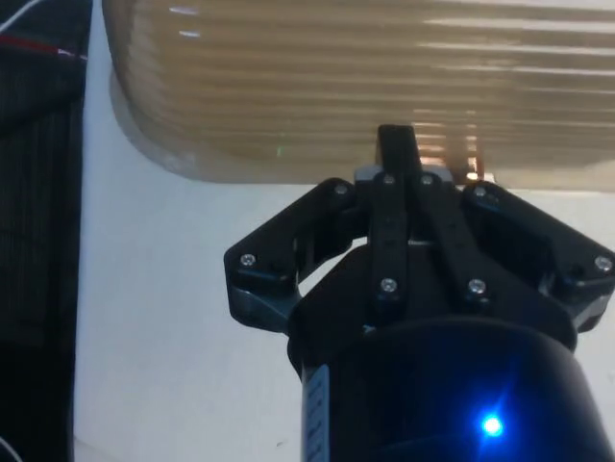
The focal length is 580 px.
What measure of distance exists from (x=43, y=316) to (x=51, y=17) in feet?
2.23

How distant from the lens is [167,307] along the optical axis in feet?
1.90

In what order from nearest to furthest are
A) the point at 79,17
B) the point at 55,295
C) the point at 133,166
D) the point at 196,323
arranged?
the point at 133,166 < the point at 196,323 < the point at 79,17 < the point at 55,295

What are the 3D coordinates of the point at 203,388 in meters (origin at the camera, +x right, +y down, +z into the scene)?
(-0.111, 0.153, 0.613)

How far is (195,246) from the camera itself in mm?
552

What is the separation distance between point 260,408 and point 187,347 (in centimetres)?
10.3

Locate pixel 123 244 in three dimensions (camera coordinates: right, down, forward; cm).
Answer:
(-17.6, 0.3, 55.5)

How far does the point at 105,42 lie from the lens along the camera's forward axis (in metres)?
0.48

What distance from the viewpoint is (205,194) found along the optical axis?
53.2cm

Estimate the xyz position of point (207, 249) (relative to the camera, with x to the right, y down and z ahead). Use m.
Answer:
(-0.097, 0.008, 0.552)

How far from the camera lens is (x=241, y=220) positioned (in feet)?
1.77

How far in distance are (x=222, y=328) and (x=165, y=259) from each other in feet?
0.29

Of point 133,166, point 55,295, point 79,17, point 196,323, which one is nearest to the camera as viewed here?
point 133,166

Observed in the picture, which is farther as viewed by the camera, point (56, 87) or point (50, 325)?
point (50, 325)

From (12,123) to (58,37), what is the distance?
410 millimetres

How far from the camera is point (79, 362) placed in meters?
0.61

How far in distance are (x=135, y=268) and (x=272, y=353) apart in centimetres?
16.0

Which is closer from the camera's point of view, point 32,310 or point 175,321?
point 175,321

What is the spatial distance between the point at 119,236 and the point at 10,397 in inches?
47.28

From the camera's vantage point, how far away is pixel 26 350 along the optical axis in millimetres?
1458

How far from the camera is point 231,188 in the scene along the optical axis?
528 millimetres

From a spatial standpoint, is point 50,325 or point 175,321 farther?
point 50,325

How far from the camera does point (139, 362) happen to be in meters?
0.60
